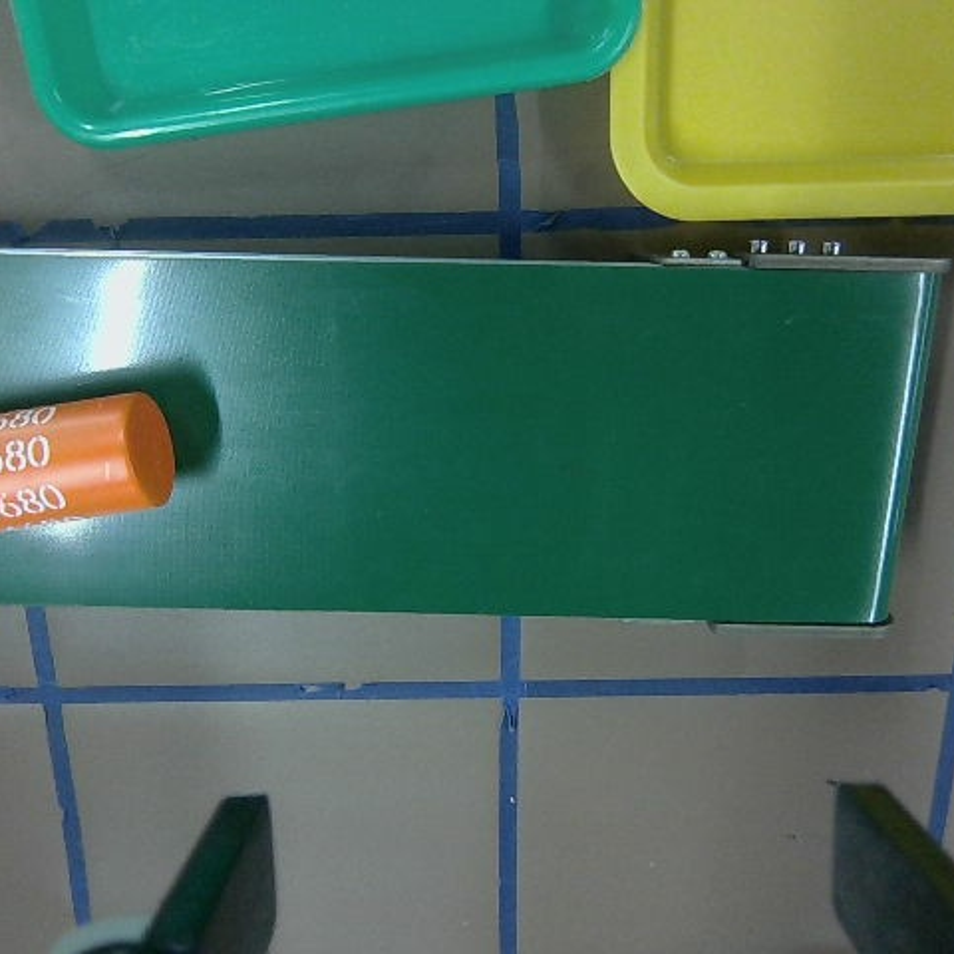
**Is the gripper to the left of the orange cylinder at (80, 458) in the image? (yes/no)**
no

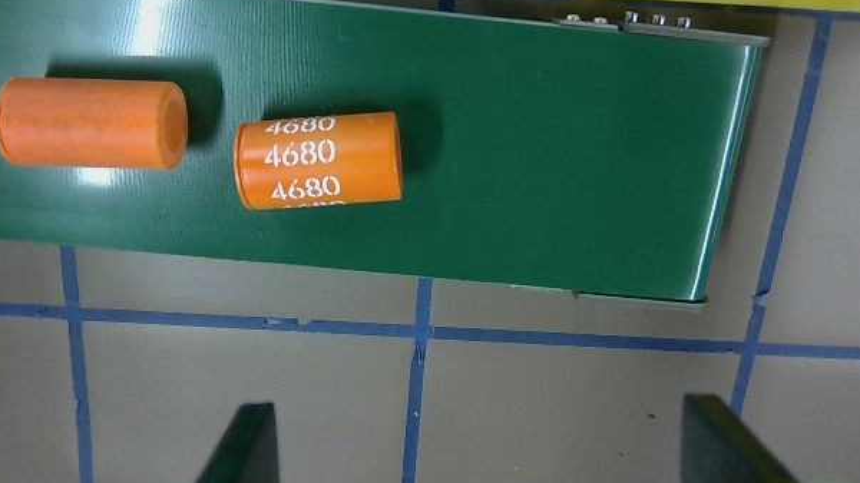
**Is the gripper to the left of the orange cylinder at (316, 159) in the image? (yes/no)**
no

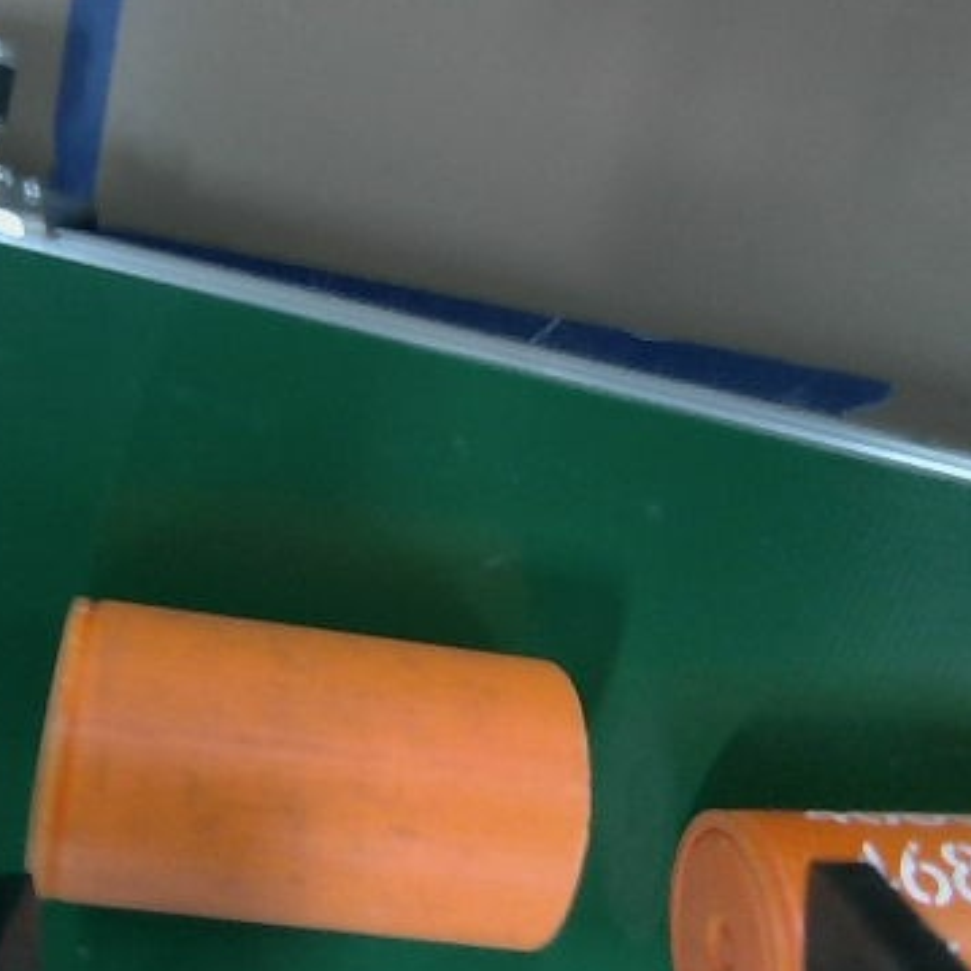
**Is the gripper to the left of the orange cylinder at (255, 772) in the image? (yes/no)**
no

